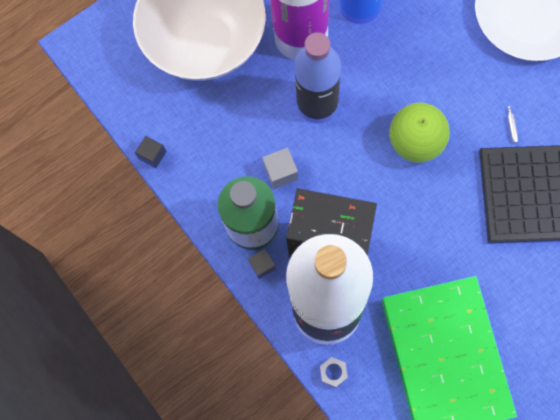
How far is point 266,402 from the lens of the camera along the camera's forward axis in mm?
1697

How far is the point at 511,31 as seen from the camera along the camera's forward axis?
1.131 m

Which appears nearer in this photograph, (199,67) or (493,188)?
(493,188)

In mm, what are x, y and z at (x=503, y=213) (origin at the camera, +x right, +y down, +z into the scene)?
(293, 4, 1048)

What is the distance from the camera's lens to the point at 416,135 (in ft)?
3.367

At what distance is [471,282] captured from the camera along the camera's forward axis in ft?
3.330

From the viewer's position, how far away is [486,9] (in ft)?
3.714

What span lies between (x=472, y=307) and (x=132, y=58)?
0.581 metres

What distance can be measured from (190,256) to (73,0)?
707 mm

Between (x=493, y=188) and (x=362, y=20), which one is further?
(x=362, y=20)

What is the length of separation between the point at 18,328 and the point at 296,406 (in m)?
0.729

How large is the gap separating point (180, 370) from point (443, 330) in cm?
85.5

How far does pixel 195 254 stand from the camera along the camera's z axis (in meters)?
1.790

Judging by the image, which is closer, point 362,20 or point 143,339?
point 362,20

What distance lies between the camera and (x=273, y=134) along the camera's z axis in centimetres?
111.0

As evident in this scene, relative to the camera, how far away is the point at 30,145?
187.7 centimetres

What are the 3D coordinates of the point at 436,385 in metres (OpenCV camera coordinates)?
(0.191, 0.215, 0.983)
